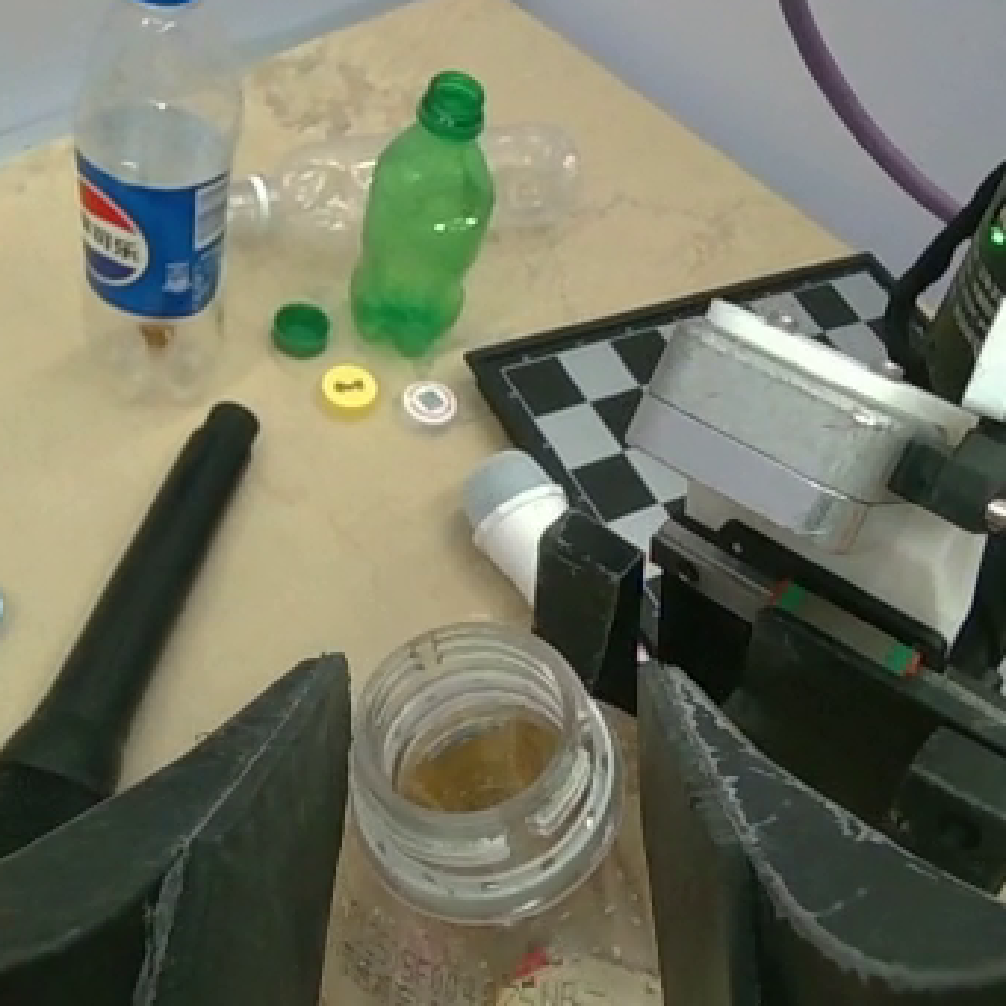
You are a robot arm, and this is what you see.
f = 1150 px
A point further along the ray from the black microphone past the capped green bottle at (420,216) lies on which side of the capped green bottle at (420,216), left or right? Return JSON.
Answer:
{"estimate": "right"}
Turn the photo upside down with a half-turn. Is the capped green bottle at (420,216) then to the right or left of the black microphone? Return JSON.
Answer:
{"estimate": "left"}
